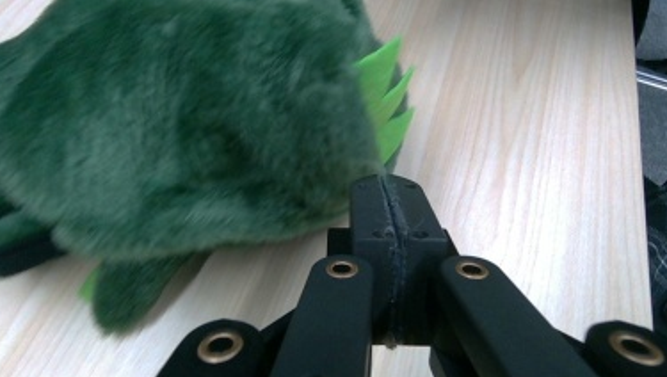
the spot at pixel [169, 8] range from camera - 11.0 cm.
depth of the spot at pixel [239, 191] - 12.1 cm.
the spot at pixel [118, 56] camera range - 11.2 cm.
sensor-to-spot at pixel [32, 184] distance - 11.9 cm.
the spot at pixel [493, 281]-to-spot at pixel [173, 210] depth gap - 5.1 cm.
